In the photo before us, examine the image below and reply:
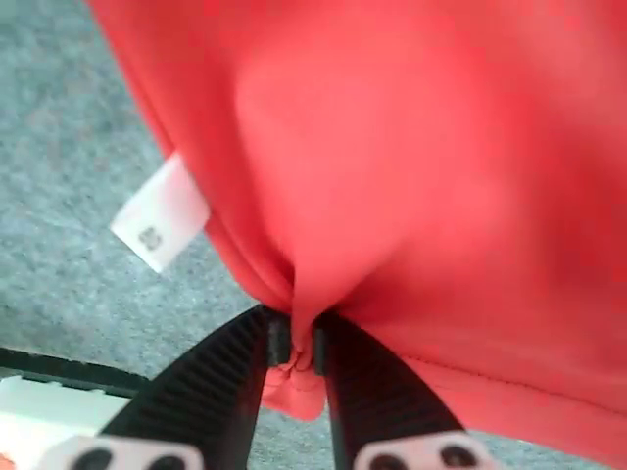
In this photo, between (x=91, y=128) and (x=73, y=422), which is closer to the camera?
(x=91, y=128)

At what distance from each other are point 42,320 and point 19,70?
3.26 inches

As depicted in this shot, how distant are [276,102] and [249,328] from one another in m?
0.058

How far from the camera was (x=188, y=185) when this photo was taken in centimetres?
8.7

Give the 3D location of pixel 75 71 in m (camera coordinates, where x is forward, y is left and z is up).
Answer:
(0.079, 0.044, 0.029)

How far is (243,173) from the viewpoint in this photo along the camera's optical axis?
87mm

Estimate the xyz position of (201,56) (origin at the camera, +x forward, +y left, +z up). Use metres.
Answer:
(0.073, 0.020, 0.029)

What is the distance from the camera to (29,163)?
95mm

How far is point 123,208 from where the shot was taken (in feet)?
0.320

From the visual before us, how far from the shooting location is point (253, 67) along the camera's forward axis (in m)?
0.074

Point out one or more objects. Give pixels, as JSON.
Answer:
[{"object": "white label", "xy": [158, 220]}]

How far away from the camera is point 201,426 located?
0.082 meters

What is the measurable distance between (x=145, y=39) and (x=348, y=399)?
7.6 cm

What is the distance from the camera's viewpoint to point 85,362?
0.146 m

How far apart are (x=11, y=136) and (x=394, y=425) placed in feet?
0.315

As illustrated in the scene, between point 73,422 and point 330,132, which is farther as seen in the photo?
point 73,422

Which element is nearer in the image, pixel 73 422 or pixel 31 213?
pixel 31 213

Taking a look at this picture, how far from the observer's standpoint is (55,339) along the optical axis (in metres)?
0.140
